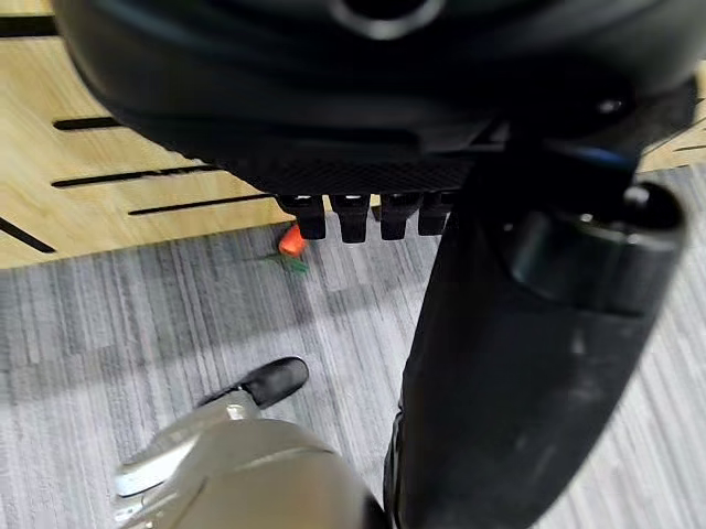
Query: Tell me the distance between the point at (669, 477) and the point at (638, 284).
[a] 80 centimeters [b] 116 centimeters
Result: [b]
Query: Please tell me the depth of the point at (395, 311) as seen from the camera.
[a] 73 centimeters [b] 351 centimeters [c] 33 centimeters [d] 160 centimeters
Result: [a]
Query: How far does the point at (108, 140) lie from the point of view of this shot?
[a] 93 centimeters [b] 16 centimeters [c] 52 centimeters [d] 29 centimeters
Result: [d]
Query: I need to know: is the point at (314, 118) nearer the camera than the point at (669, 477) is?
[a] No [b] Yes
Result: [b]
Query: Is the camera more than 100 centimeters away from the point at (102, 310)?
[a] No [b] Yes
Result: [a]
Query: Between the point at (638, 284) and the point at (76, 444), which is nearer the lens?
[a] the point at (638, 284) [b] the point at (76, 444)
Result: [a]
